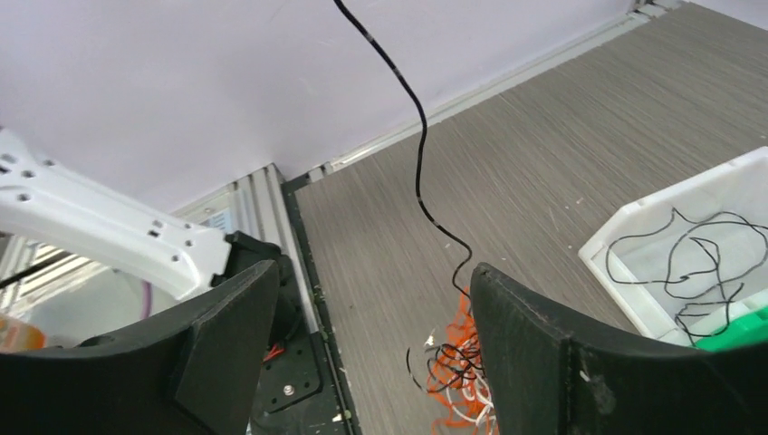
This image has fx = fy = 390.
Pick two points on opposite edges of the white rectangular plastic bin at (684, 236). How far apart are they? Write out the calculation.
Real span ≈ 12.8 cm
Edge pixels: (667, 188), (725, 324)
Span in the image = √((725 - 667)² + (324 - 188)²) = 148 px
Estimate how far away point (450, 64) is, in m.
0.674
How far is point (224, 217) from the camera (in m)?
0.645
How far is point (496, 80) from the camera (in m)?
0.685
